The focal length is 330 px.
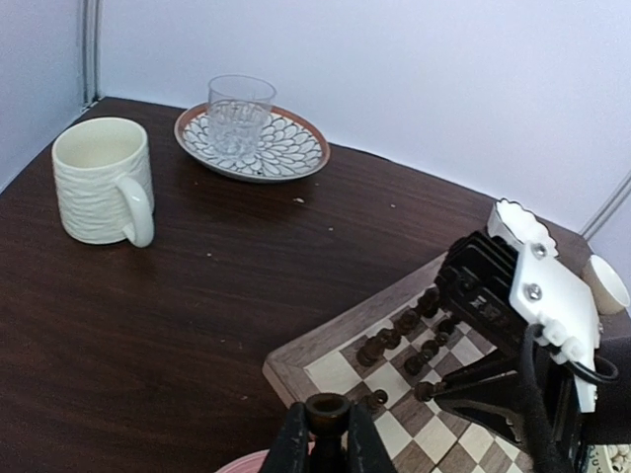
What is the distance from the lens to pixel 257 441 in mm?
200

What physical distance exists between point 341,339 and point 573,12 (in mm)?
646

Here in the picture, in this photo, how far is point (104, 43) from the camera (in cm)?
43.0

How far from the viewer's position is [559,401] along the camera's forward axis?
10.9 cm

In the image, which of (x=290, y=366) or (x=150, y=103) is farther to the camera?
(x=150, y=103)

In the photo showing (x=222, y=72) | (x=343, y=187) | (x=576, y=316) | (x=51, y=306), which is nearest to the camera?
(x=576, y=316)

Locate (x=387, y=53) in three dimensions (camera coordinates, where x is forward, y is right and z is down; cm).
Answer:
(46.3, 11.1, -28.9)

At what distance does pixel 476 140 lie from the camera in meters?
0.557

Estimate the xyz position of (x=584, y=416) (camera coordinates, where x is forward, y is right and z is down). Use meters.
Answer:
(0.101, 0.122, 0.081)

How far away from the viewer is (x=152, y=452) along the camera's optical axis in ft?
0.563

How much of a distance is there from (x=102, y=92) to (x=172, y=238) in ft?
1.352

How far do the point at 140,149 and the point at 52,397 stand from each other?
21.1cm

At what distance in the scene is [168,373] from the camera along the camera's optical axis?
0.708 feet

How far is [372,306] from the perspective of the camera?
28.9cm

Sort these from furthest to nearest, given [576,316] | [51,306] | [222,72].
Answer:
[222,72] → [51,306] → [576,316]

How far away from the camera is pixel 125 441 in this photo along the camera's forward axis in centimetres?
16.9

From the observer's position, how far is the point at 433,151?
578 mm

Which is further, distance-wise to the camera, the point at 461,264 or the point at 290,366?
the point at 290,366

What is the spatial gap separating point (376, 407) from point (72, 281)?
268 mm

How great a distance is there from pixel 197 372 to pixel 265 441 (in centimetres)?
7.2

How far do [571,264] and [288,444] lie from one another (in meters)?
0.713

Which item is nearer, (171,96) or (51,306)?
(51,306)

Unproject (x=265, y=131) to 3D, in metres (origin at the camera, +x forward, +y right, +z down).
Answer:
(0.484, -0.077, -0.158)
